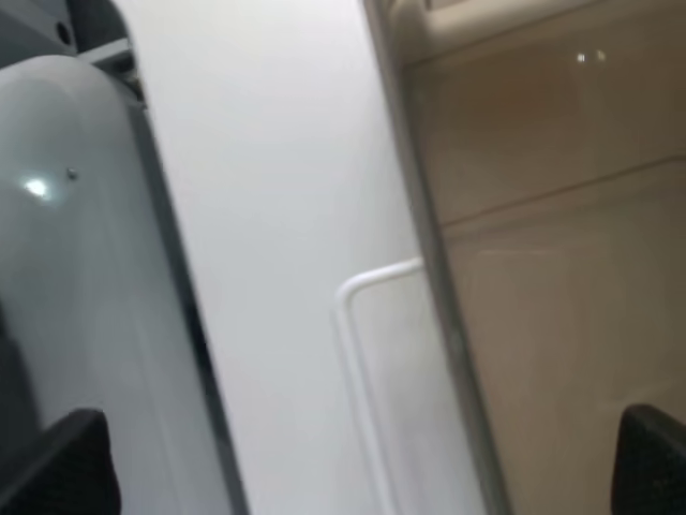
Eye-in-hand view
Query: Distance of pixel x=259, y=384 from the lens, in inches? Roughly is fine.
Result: About 11 inches from the camera.
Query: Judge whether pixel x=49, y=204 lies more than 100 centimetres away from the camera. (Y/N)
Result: N
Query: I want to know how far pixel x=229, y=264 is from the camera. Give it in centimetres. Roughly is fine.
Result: That's 28 centimetres.
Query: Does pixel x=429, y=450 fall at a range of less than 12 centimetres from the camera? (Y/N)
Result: N
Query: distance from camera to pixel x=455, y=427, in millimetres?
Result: It's 270 millimetres away.
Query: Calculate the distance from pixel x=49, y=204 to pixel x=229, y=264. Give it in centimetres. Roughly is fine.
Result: approx 23 centimetres
